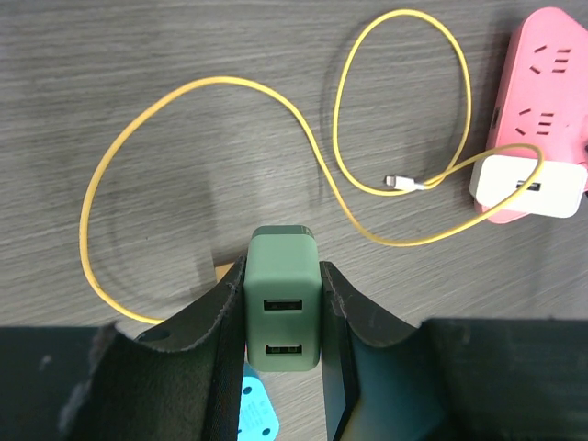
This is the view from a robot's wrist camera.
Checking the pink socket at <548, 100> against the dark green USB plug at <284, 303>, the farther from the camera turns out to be the pink socket.
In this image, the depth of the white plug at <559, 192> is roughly 20.6 centimetres.
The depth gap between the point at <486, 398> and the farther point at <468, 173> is 25.6 centimetres.
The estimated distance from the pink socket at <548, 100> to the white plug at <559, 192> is 8.1 centimetres.
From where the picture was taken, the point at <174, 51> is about 17.8 centimetres away.
